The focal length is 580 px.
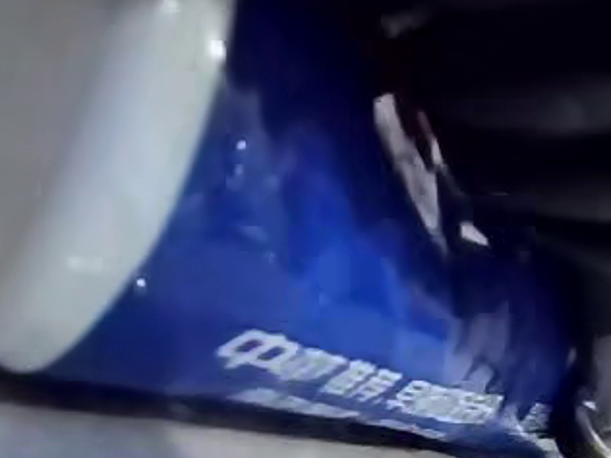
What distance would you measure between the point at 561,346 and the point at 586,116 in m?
0.099

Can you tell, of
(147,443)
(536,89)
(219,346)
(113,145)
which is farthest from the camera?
(147,443)

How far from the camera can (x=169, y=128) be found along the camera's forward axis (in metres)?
0.085

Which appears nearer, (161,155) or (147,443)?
(161,155)

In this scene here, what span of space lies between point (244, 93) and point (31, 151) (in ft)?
0.102

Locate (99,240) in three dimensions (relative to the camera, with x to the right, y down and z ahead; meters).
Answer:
(-0.031, 0.002, 0.090)

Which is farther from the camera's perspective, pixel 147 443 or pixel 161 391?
pixel 147 443

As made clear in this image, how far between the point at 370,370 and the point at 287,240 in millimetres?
35

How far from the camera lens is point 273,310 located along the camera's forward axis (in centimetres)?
10.9

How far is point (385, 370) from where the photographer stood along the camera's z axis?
12.0cm

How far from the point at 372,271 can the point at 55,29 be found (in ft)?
0.215

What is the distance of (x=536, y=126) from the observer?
0.066 meters

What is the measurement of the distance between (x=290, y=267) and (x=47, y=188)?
4.2 centimetres

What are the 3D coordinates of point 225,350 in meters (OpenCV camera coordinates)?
(-0.015, 0.023, 0.107)

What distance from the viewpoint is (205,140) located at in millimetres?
90

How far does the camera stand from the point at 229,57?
0.082m

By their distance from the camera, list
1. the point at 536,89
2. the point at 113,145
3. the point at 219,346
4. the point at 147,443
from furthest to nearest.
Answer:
the point at 147,443, the point at 219,346, the point at 113,145, the point at 536,89

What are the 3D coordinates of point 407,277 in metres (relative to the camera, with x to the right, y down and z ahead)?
(0.020, 0.010, 0.116)

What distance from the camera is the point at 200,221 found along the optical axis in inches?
3.69

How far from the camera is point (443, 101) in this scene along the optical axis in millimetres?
66

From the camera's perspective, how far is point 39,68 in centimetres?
8.1

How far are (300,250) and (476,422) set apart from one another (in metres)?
0.048
